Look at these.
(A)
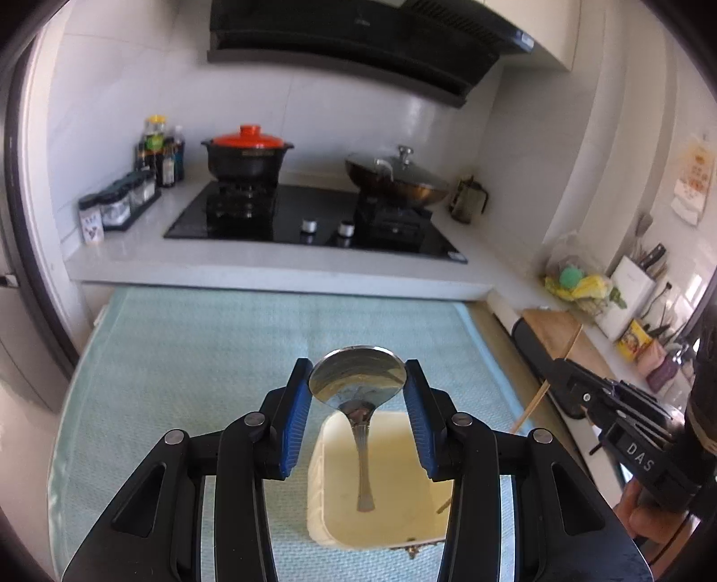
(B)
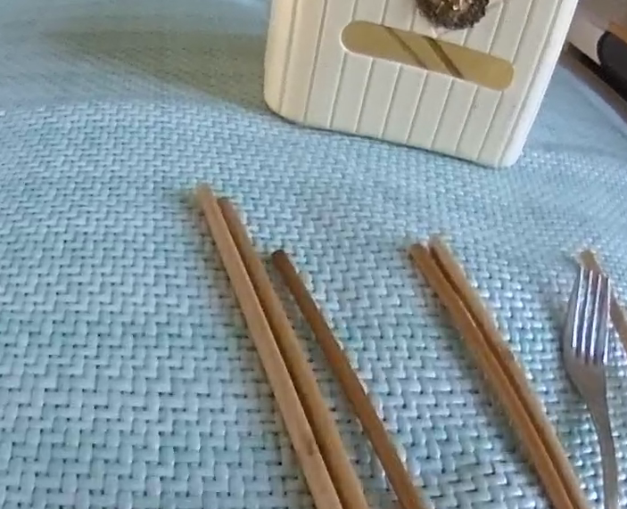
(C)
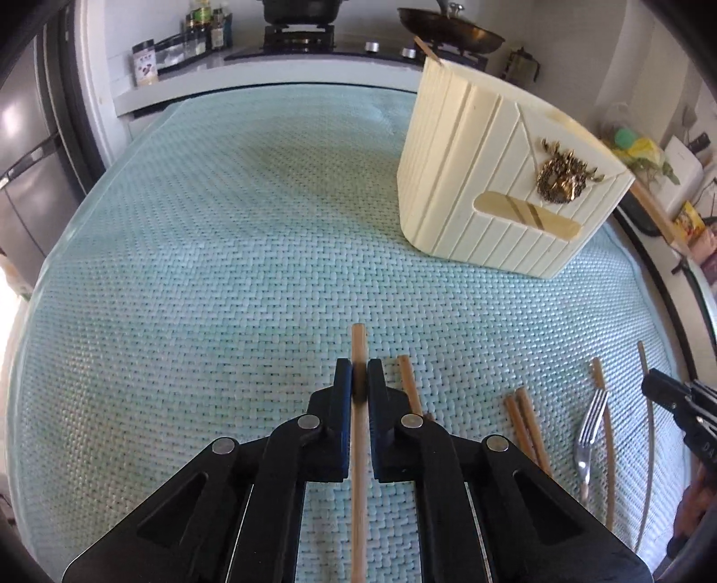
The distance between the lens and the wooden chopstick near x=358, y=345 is 138 millimetres.
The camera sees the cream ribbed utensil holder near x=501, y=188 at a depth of 135 millimetres.
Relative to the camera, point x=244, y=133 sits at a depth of 274 millimetres.
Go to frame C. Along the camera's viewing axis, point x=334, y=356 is 146 millimetres out.
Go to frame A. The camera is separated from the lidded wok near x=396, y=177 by 595 millimetres.
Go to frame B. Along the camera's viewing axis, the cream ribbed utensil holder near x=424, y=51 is 272 millimetres out.
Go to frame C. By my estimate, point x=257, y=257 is 174 millimetres from the camera.
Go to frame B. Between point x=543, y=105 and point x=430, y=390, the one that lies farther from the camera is point x=543, y=105.
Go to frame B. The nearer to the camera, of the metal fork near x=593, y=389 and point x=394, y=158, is the metal fork near x=593, y=389.
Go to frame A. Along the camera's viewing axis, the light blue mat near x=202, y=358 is 360 millimetres out.
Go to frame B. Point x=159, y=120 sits 277 millimetres from the camera.
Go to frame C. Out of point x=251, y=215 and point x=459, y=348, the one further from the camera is point x=251, y=215.
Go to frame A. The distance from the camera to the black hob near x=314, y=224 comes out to 590 millimetres.
